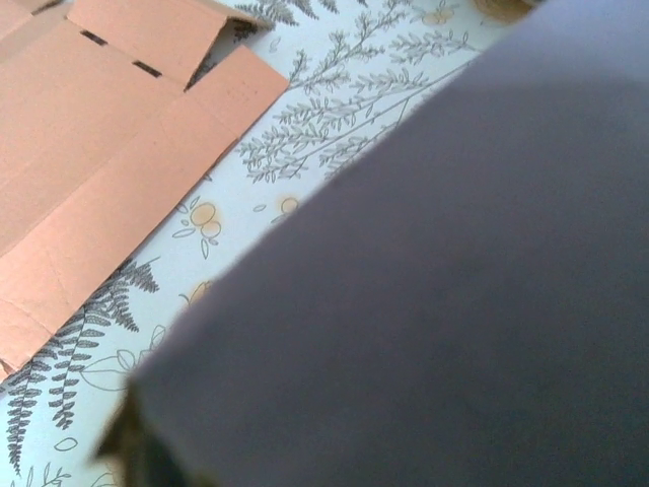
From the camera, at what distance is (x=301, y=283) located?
0.545 ft

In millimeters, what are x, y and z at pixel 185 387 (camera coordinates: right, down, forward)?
(-56, 56, 153)

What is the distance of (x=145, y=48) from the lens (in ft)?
0.704

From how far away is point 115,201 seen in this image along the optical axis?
0.605 feet

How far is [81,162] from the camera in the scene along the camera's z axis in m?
0.188

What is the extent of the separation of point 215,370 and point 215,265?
0.161 ft

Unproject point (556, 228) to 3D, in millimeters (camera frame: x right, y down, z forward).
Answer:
(97, -7, 167)

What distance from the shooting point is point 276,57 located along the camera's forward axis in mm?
229

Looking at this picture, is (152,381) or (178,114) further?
(178,114)

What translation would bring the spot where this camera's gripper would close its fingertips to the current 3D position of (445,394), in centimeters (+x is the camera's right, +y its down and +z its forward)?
(4.2, 2.1, 5.2)

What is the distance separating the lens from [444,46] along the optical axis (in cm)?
21.8

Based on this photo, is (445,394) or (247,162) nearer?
(445,394)

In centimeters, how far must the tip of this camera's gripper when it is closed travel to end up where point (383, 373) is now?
6.1

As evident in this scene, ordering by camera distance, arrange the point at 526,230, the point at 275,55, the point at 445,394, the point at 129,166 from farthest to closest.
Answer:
the point at 275,55 → the point at 129,166 → the point at 526,230 → the point at 445,394

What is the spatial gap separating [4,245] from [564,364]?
0.237m

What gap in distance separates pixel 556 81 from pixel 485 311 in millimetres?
126

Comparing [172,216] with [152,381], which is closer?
[152,381]

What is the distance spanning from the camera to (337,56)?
224mm

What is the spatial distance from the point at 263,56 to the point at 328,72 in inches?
1.66

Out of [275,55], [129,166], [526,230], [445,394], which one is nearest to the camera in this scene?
[445,394]

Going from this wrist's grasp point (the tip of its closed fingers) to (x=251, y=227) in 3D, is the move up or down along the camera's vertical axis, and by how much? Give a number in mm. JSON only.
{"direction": "up", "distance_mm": 42}

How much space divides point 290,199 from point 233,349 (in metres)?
0.074

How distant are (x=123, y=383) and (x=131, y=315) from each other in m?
0.029

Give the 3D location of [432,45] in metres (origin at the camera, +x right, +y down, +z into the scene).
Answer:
(0.059, -0.111, 0.220)

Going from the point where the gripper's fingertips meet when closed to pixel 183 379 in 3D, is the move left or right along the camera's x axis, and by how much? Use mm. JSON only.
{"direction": "left", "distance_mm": 59}

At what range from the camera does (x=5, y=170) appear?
18.8cm

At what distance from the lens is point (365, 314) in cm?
15.8
